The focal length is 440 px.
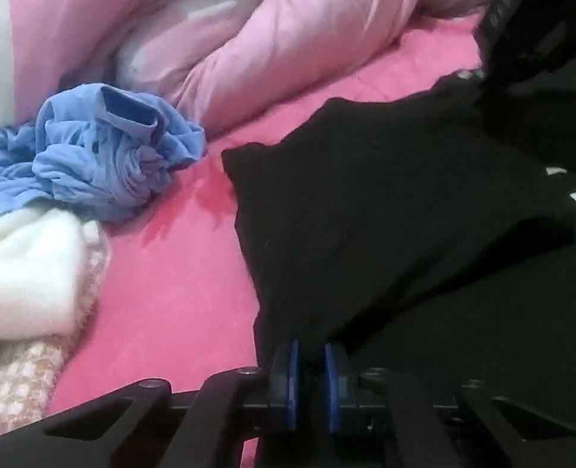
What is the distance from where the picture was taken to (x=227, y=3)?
399 mm

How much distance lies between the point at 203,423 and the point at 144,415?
1.3 cm

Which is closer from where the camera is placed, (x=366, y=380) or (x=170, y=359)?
(x=366, y=380)

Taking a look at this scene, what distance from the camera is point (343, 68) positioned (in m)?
0.423

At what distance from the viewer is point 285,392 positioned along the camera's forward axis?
0.336ft

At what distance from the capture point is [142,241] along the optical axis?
0.960 ft

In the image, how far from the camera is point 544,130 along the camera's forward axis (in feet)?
0.722

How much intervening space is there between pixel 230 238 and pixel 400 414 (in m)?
0.186

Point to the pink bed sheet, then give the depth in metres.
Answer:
(178, 261), 0.255 metres

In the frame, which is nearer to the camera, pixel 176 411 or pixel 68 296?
pixel 176 411

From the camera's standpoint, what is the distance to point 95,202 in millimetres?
314

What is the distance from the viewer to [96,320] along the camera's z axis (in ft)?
0.770

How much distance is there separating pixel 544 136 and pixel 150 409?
0.236 metres

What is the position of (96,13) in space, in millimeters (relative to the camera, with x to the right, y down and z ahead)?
(-171, -195, 334)

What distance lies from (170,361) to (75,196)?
187 mm

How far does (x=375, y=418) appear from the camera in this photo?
9.5 cm

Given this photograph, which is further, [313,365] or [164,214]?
[164,214]

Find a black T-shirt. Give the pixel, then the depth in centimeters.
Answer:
(427,226), 18.1 centimeters

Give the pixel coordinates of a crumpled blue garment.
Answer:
(101, 155)

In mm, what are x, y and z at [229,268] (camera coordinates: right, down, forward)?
(-31, 18, 231)
